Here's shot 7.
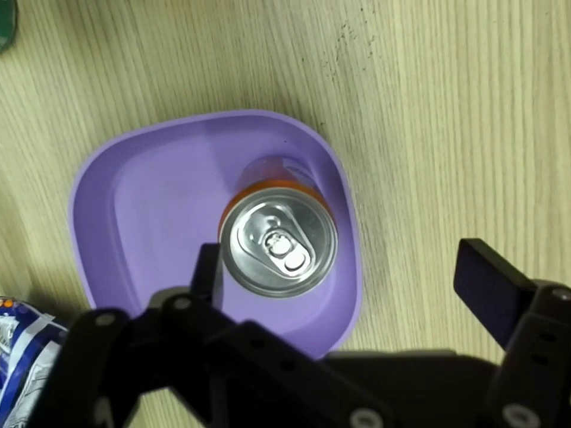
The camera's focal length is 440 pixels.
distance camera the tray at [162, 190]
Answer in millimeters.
Approximately 303 mm.
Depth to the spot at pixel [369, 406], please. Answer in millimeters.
74 mm, roughly.
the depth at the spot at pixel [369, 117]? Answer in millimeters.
That's 293 mm.
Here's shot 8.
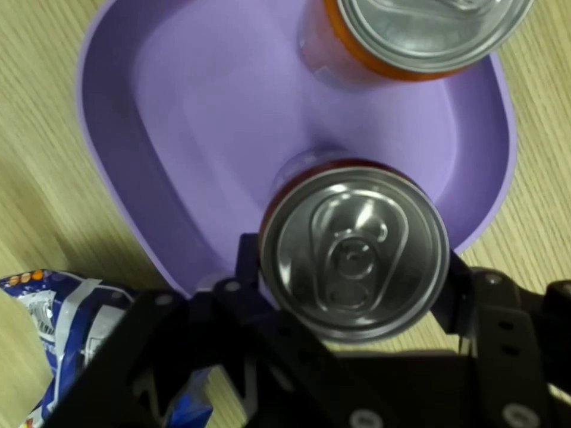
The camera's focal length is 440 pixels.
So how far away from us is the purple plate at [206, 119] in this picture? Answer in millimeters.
Somewhere near 230 mm.
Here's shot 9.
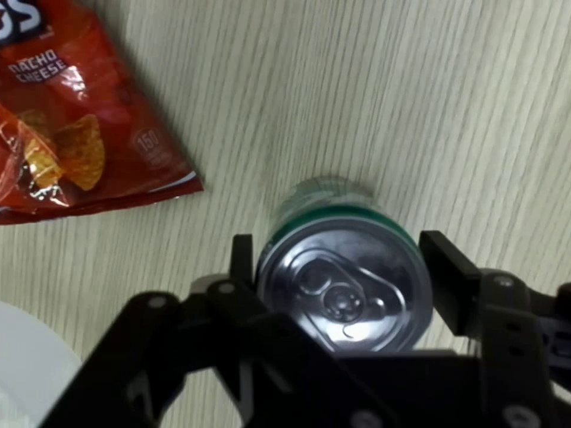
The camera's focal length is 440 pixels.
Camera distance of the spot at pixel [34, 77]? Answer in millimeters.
Estimated at 187 mm.
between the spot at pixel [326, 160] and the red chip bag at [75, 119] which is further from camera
That would be the spot at pixel [326, 160].
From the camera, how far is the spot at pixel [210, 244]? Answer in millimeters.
The depth is 248 mm.
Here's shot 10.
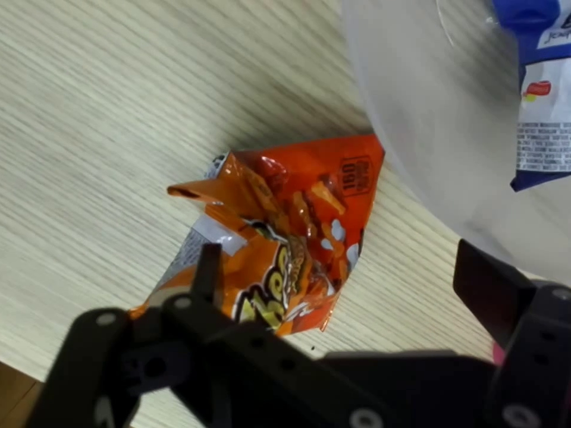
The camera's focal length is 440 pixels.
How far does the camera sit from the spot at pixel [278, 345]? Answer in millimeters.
Depth: 93 mm.
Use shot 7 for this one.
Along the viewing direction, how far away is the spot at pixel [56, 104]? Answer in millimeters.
287 mm, roughly.
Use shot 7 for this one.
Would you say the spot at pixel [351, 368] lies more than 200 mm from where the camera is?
no
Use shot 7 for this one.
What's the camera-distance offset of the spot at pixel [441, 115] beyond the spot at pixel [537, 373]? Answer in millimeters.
The spot at pixel [441, 115] sits 208 mm further back.
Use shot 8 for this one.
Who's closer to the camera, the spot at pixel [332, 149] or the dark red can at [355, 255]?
The dark red can at [355, 255] is nearer the lens.
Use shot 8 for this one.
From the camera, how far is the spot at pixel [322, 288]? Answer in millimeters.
Maybe 137 mm.
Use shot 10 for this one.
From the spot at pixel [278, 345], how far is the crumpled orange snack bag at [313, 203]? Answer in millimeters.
99 mm
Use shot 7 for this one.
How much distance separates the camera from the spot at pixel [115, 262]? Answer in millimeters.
Depth: 312 mm.
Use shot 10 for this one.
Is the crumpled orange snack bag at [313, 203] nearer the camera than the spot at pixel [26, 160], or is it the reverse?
The crumpled orange snack bag at [313, 203].
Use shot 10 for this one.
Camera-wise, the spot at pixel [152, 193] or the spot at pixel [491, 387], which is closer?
the spot at pixel [491, 387]
